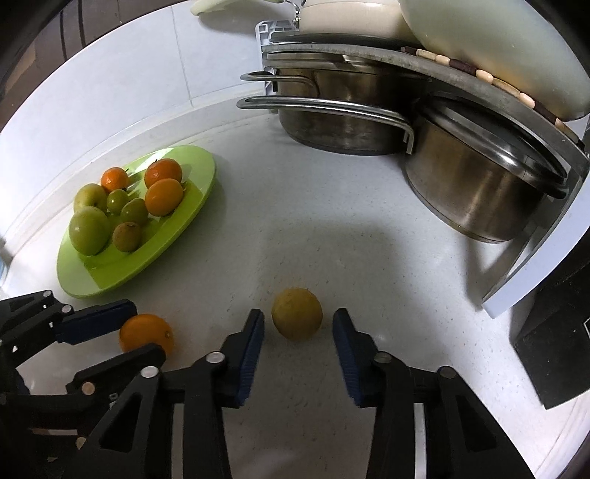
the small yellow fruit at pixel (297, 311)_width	0.028 metres.
